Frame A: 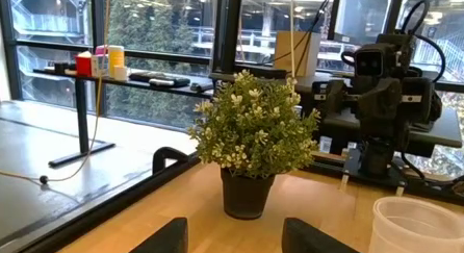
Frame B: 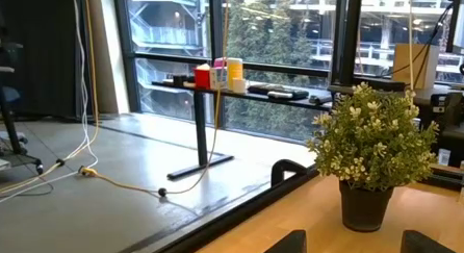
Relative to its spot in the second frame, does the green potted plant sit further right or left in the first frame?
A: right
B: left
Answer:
B
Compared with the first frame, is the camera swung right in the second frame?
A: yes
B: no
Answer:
B
